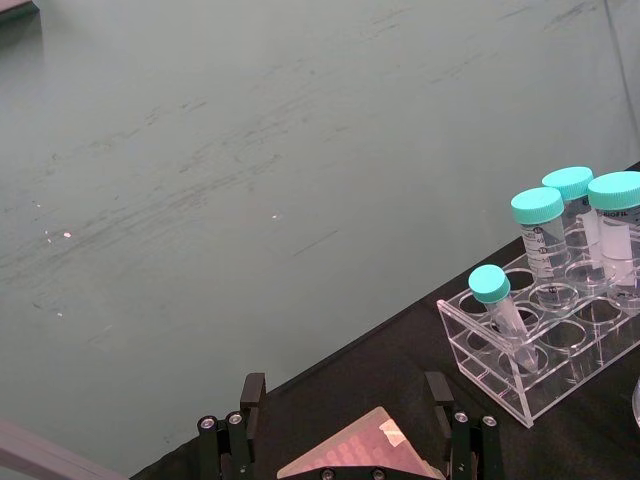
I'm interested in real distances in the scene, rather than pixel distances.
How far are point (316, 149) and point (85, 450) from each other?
2.279 feet

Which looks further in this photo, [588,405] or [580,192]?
[588,405]

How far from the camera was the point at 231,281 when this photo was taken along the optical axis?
73.9 centimetres

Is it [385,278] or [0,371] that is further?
[385,278]

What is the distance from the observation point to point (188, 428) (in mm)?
769

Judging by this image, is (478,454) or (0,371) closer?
(478,454)

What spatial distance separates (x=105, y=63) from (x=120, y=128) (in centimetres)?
9.8

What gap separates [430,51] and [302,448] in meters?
0.725

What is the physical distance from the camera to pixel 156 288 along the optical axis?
2.278 ft

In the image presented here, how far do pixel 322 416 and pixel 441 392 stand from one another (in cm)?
30.6

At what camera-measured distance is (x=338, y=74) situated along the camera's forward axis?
28.44 inches

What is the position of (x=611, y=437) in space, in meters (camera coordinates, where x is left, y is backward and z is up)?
(-0.228, -0.308, -0.160)

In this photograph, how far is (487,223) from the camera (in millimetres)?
924

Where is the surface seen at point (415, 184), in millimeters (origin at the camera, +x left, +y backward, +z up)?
(-197, -830, 105)

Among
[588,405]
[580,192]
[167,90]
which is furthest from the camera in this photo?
[167,90]

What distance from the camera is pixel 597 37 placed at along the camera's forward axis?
887 millimetres

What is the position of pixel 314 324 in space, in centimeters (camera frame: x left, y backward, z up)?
(1.5, -82.1, -18.8)

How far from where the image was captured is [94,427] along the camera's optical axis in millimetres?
705

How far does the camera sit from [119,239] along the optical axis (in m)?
0.659

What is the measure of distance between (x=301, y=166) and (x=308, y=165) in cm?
1.4

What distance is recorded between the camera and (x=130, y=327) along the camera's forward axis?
69.2 centimetres

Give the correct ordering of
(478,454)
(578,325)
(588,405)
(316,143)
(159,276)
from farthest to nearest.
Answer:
1. (316,143)
2. (159,276)
3. (578,325)
4. (588,405)
5. (478,454)

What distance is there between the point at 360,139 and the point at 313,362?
0.471 m
